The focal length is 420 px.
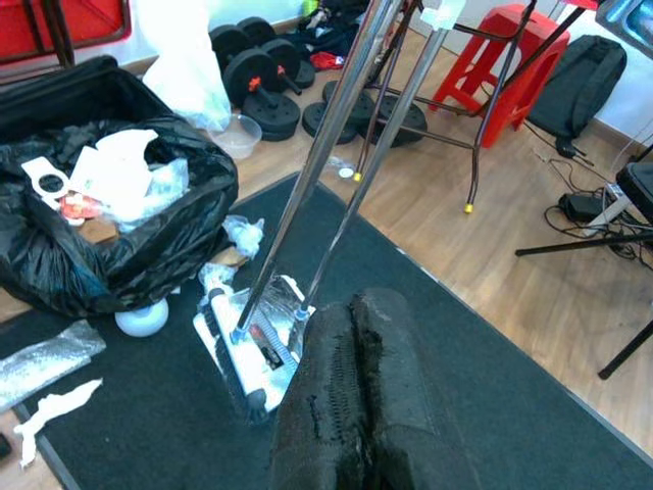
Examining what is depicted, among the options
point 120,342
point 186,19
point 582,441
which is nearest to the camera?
point 120,342

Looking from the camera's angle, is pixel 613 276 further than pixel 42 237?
Yes

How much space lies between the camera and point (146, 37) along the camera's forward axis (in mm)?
1199

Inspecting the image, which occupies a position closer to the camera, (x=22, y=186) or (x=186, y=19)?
(x=22, y=186)

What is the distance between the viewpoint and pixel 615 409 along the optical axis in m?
1.067

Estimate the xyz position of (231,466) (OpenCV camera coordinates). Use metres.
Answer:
(-0.182, 0.398, 0.733)

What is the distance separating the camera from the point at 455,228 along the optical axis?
133.7 centimetres

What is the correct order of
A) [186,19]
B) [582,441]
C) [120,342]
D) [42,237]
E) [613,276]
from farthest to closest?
[613,276]
[186,19]
[582,441]
[120,342]
[42,237]

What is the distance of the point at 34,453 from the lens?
0.667 metres

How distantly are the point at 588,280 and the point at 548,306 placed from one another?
24.1 centimetres

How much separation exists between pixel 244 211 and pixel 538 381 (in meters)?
0.881

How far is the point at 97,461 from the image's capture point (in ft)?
2.239

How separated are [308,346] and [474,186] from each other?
4.605ft

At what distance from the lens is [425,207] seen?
1354mm

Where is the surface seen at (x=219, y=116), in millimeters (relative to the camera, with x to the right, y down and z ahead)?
(-339, -383, 1238)

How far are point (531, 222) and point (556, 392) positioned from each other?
2.108 feet

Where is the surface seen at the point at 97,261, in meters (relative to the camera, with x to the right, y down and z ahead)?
(-0.399, 0.031, 0.694)

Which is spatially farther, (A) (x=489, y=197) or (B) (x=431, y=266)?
(A) (x=489, y=197)

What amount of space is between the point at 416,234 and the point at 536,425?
59.1 centimetres

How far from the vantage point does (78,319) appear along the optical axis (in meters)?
0.800

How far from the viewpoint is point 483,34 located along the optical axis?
50.54 inches

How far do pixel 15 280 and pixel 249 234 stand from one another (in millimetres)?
470

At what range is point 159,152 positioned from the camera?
36.00 inches
